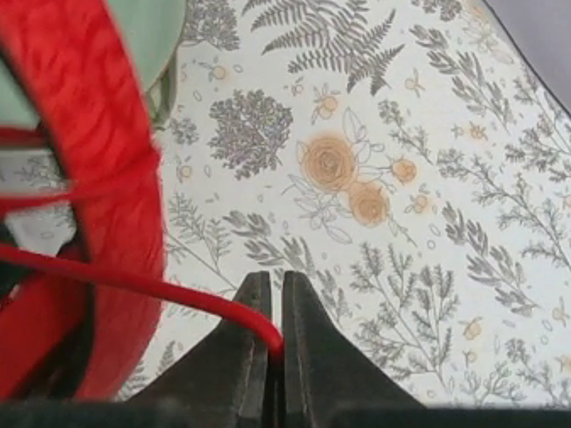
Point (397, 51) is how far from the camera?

I'd estimate 495 mm.

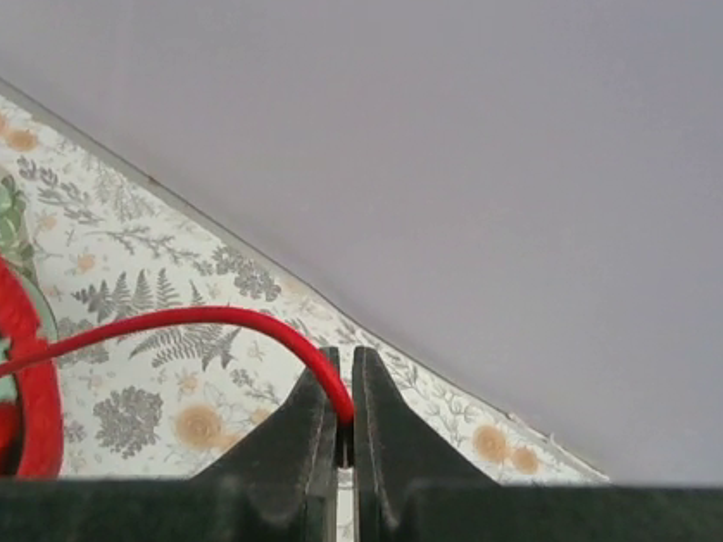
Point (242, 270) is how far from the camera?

I'd estimate 699 mm.

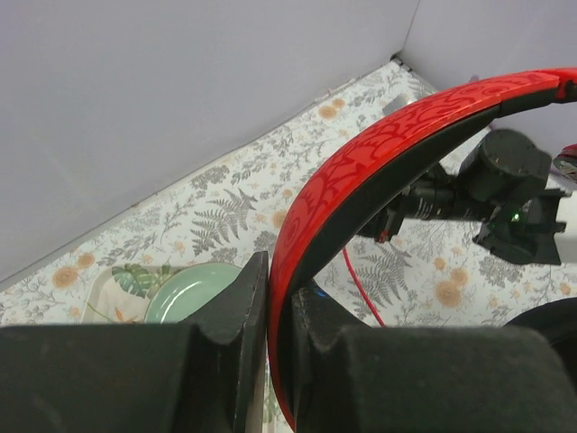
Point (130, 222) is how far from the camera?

I'd estimate 648 mm.

